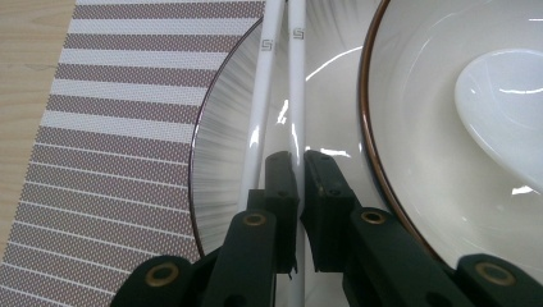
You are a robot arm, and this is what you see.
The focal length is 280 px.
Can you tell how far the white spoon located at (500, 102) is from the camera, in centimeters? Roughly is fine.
Approximately 10 cm.
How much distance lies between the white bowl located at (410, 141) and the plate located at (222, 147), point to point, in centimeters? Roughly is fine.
Approximately 8 cm.
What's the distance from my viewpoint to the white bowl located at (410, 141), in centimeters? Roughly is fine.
Approximately 11 cm.
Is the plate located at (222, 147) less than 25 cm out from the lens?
Yes.
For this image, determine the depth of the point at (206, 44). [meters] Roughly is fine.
Approximately 0.17 m.
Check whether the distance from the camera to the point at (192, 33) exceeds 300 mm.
No.
